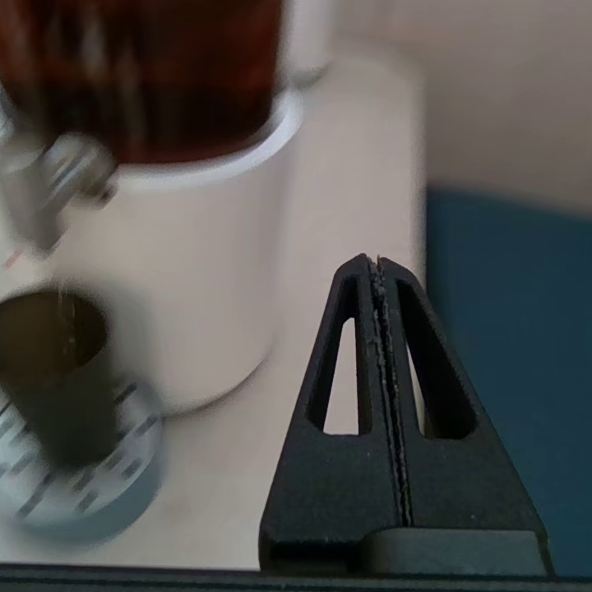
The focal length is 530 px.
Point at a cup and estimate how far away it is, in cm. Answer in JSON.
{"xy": [42, 334], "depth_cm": 33.0}
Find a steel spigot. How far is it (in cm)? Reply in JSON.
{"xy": [42, 173], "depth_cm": 24.3}
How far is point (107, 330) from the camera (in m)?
0.312
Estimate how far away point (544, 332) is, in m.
1.031
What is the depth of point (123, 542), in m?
0.376
